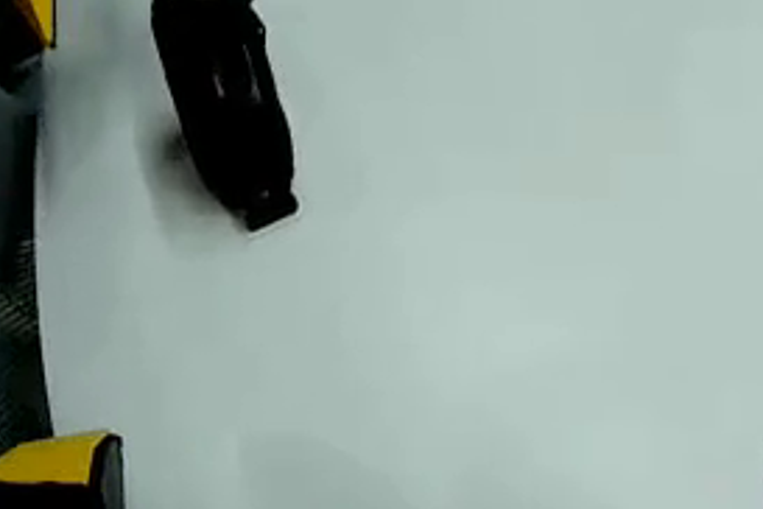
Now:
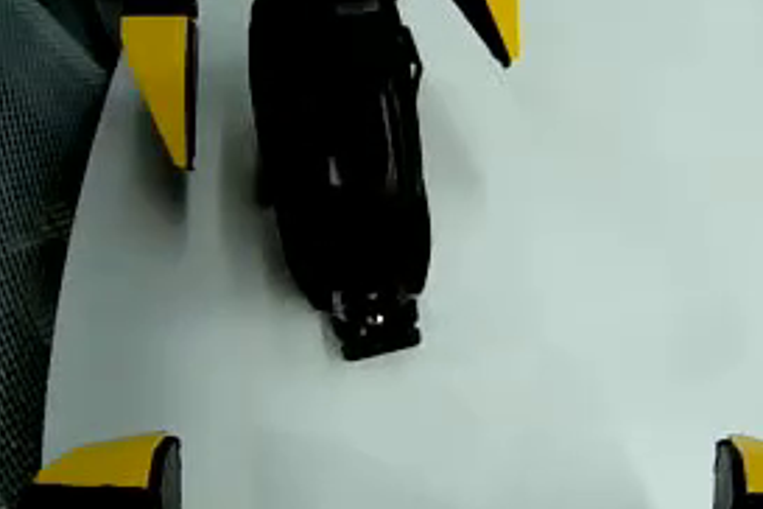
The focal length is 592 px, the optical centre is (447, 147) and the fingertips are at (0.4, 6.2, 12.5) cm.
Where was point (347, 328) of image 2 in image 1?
[247, 211]
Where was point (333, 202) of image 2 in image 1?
[221, 113]
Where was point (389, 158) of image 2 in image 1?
[253, 82]
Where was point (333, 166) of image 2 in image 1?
[217, 81]
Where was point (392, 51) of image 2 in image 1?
[245, 22]
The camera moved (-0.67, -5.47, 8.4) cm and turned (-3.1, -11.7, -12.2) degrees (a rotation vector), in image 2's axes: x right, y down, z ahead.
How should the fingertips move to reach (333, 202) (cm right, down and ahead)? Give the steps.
Match in image 1: (221, 113)
Lens distortion: small
Corrected for the turn = (221, 113) rotated by (3.1, 11.7, 12.2) degrees = (364, 51)
Disparity in y = 51 - 202 = -151 px
Pixels from centre = 51 - 147 = -96 px
Depth = (focal length × move down - pixels from centre × move ahead) / disparity = (592 × (-5.47) - (-96) × 8.4) / (-151) = (-3238.24 - (-806.4)) / (-151) = -2431.84 / (-151) = 16.1 cm
Right of the camera = (x - centre x) × depth / focal length = (333 - 447) × 16.1 / 592 = -3.1 cm
Down from the camera = (y - centre y) × depth / focal length = (202 - 147) × 16.1 / 592 = 1.5 cm
From the fingertips = (right, down, depth) - fingertips = (-3.1, 1.5, 16.1) - (0.4, 6.2, 12.5) = (-3.5, -4.7, 3.6) cm
Would the fingertips close on that exact spot? no
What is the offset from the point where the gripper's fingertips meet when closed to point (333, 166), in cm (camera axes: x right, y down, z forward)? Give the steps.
Match in image 1: (217, 81)
Lens distortion: small
Corrected for the turn = (217, 81) rotated by (3.1, 11.7, 12.2) degrees = (367, 20)
Disparity in y = 20 - 166 = -146 px
Pixels from centre = 20 - 147 = -127 px
Depth = (focal length × move down - pixels from centre × move ahead) / disparity = (592 × (-5.47) - (-127) × 8.4) / (-146) = (-3238.24 - (-1066.8)) / (-146) = -2171.44 / (-146) = 14.9 cm
Right of the camera = (x - centre x) × depth / focal length = (333 - 447) × 14.9 / 592 = -2.9 cm
Down from the camera = (y - centre y) × depth / focal length = (166 - 147) × 14.9 / 592 = 0.5 cm
From the fingertips = (right, down, depth) - fingertips = (-2.9, 0.5, 14.9) - (0.4, 6.2, 12.5) = (-3.3, -5.7, 2.4) cm
Would the fingertips close on that exact spot? no
